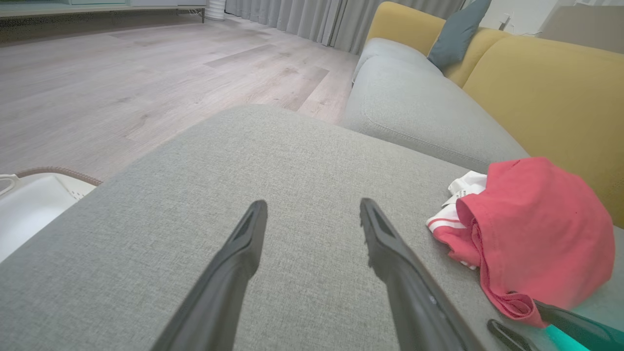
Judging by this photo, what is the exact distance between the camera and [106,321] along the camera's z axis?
145 mm

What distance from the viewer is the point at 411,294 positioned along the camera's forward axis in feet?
0.205

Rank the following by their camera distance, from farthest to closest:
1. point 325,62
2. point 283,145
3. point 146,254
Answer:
point 325,62 > point 283,145 > point 146,254

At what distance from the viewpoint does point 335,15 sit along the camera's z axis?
10.148ft

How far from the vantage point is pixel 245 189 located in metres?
0.247

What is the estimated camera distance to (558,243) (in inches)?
8.89

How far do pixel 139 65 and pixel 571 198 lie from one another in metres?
1.781

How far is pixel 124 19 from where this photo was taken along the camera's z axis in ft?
6.337

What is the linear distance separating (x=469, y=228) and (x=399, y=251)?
0.669 feet

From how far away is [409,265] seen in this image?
0.070 meters

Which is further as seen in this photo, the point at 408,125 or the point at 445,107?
the point at 445,107

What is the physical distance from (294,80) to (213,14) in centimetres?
186.7

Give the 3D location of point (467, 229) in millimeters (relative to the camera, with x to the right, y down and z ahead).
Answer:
(153, 43, 232)

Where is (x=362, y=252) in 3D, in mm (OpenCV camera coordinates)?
(46, 60, 217)

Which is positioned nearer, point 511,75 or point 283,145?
point 283,145

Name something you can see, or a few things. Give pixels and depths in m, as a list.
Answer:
- yellow backrest (536, 82): 0.828 m

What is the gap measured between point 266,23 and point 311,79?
2177mm

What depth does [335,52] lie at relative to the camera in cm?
301.0
